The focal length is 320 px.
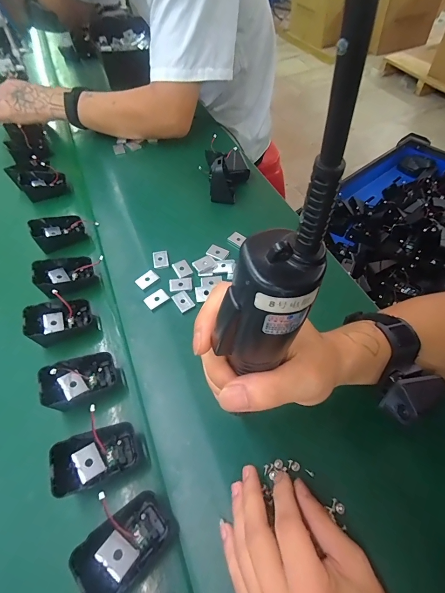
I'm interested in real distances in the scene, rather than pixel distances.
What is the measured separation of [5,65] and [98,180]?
13.65 inches

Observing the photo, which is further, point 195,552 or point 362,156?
point 362,156

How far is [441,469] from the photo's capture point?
331mm

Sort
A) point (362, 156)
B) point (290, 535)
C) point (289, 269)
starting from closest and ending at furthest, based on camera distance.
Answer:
point (289, 269)
point (290, 535)
point (362, 156)

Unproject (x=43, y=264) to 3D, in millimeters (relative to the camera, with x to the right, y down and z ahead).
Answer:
(-234, -44, 423)

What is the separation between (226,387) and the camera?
0.187 meters

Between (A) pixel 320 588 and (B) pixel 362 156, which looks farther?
(B) pixel 362 156

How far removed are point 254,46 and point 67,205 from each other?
1.660 ft

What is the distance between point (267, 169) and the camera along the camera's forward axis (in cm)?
99.7

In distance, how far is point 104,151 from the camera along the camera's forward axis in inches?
24.02

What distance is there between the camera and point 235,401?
0.184 m

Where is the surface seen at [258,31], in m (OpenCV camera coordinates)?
(0.075, -0.553, 0.612)

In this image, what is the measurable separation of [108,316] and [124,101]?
1.312ft

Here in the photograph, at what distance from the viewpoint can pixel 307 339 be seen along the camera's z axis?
8.39 inches

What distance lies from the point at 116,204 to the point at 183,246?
0.162 metres

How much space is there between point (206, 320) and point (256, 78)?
0.721 metres

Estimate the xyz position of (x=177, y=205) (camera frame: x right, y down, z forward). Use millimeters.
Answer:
(-75, -153, 517)

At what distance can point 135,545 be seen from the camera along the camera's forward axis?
0.274 meters

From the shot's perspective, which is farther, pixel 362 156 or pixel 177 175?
pixel 362 156

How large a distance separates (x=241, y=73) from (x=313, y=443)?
0.732 meters

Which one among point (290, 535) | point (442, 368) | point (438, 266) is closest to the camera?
point (290, 535)

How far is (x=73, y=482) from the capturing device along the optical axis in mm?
289

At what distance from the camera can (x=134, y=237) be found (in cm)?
48.6
